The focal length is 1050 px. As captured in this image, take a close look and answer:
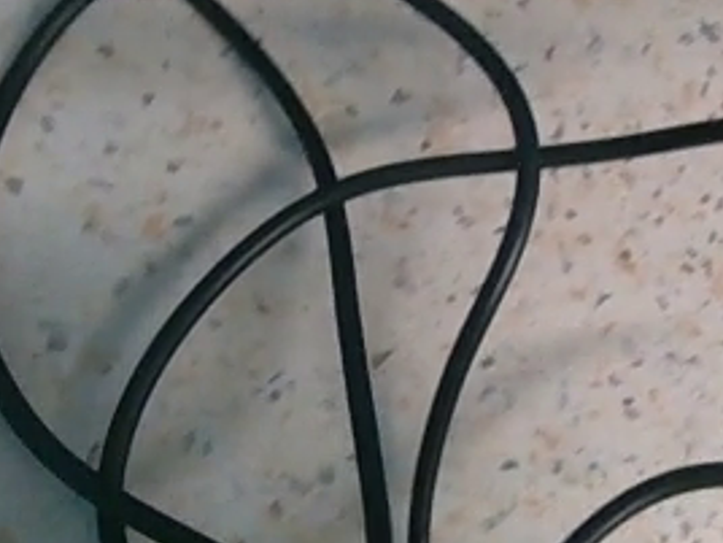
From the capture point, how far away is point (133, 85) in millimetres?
151

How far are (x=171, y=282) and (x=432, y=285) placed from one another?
0.04 metres

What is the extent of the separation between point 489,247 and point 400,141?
0.070 ft

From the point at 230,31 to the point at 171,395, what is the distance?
0.05 meters

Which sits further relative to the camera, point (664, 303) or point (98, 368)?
point (664, 303)

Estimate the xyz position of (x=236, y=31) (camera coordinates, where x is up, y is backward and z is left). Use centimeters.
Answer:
(3.5, -15.6, 1.8)

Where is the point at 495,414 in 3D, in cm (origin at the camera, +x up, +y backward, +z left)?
(-2.2, -15.8, -2.0)

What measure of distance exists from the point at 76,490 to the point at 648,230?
100 mm

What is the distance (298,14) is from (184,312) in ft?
0.17

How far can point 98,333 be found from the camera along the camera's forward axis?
14.1cm

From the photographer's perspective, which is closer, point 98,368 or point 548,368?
point 98,368

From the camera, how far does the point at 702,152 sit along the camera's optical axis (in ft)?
0.61

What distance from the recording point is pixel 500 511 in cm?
15.4

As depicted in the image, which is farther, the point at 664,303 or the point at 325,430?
the point at 664,303

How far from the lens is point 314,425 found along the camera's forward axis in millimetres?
148

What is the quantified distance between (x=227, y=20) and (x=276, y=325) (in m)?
0.04

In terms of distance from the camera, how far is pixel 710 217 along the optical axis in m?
0.18

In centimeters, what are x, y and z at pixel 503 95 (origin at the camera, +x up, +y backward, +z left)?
(2.8, -16.8, -2.3)

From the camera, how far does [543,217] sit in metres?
0.17

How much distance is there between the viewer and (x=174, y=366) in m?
0.14

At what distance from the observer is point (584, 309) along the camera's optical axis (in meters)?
0.17
